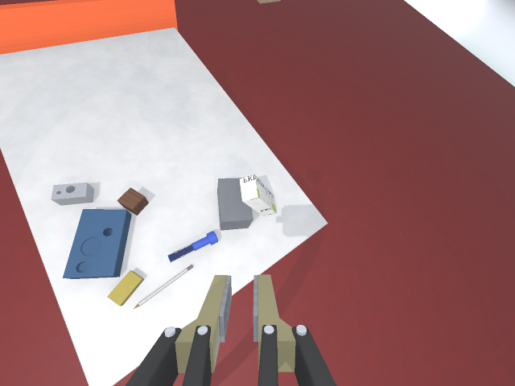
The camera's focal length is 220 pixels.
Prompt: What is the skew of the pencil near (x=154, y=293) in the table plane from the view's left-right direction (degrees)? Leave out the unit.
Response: 39

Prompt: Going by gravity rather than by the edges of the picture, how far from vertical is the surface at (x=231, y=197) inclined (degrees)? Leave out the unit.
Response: 90

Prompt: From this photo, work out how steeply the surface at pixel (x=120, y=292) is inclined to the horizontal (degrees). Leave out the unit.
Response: 0

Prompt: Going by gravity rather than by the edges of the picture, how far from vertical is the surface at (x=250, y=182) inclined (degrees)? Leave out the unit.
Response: 58

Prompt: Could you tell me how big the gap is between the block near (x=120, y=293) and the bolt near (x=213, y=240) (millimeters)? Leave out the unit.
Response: 62

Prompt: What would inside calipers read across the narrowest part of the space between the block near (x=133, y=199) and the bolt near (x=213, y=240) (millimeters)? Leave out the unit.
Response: 130

